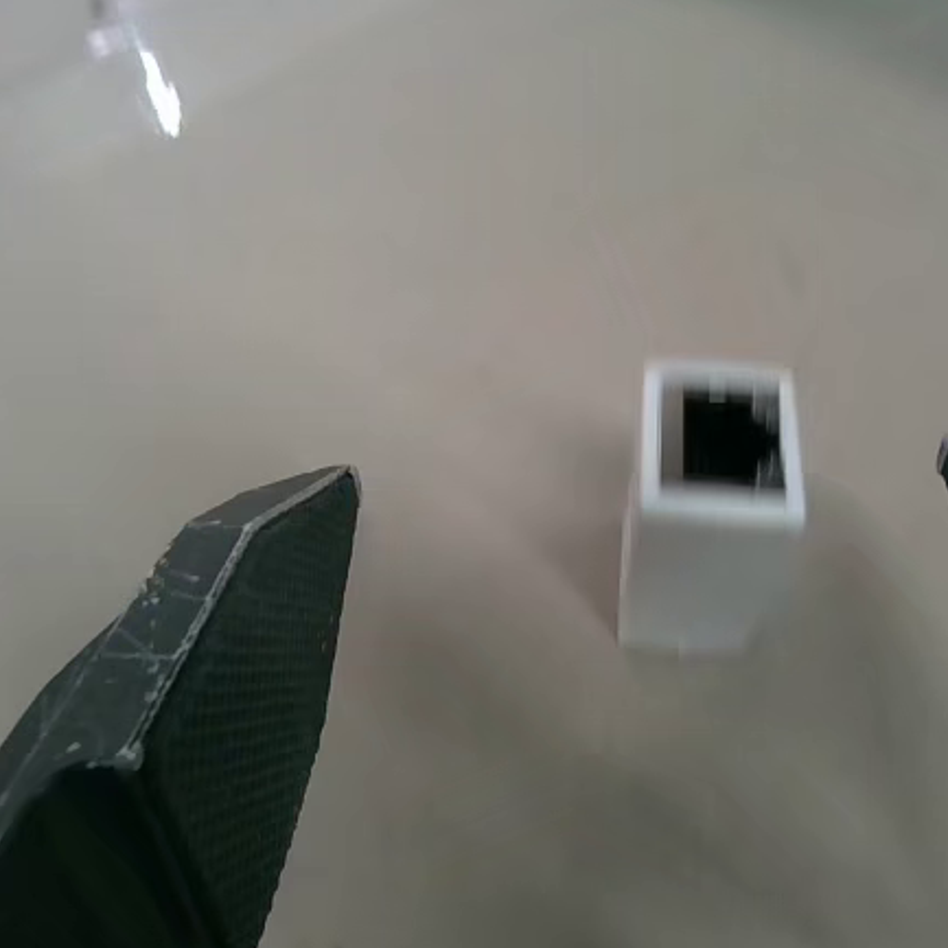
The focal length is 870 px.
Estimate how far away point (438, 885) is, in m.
0.084
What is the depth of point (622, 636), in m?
0.107
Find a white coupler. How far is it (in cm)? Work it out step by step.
Position in the image: (714, 493)
Edge pixels: (628, 503), (803, 514)
Apparent size = sqrt((803 - 628)^2 + (514 - 503)^2) = 175 px
True size ≈ 1.7 cm
Distance from the camera = focal length * true size / apparent size = 870 * 1.7 / 175 = 8.5 cm
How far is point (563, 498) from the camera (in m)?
0.119
